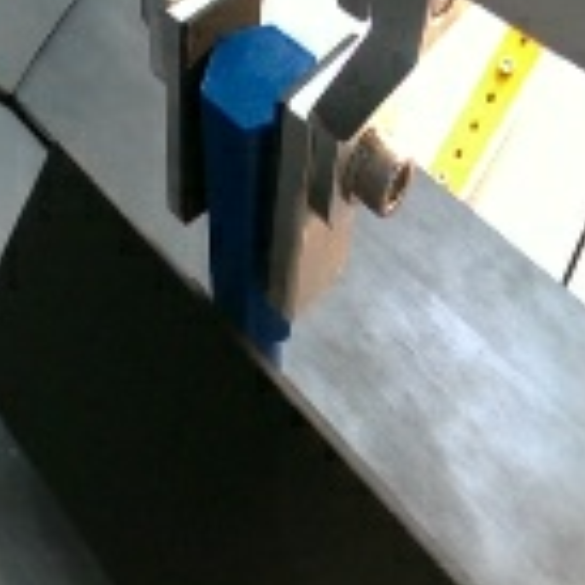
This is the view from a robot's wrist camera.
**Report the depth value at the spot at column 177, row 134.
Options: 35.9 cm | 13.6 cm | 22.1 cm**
13.6 cm

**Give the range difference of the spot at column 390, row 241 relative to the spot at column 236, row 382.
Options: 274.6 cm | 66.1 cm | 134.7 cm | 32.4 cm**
32.4 cm

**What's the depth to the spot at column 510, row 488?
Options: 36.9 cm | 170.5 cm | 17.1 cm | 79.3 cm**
36.9 cm

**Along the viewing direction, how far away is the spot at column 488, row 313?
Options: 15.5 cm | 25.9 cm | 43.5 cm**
43.5 cm

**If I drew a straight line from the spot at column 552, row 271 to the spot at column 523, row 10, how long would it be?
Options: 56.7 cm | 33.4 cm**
56.7 cm

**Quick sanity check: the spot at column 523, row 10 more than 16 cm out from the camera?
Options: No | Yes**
No

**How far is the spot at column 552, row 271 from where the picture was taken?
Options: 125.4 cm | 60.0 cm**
60.0 cm

